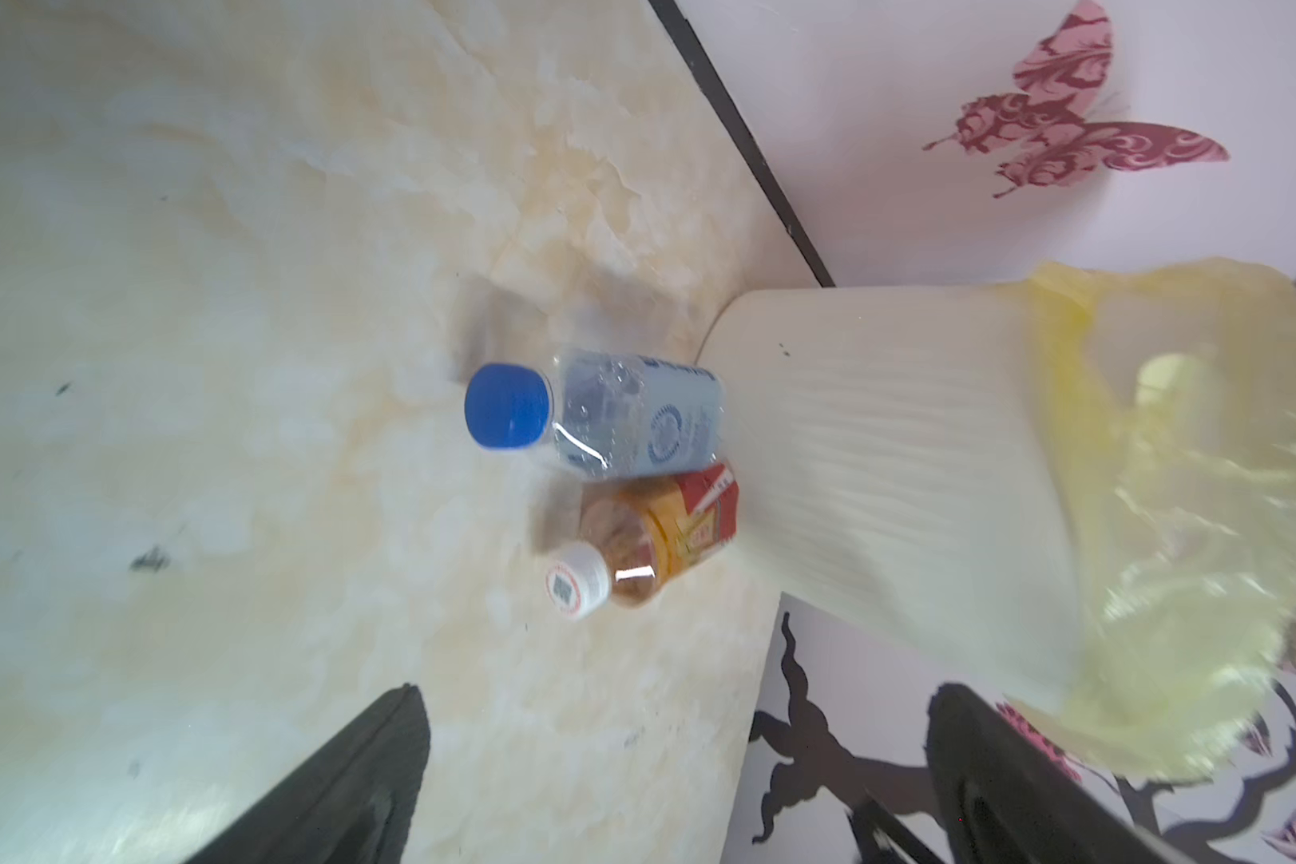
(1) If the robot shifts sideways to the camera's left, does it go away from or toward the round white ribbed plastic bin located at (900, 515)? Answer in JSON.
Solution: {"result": "away from"}
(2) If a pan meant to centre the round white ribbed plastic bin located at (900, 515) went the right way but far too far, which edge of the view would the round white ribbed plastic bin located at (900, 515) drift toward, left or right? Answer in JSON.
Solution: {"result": "left"}
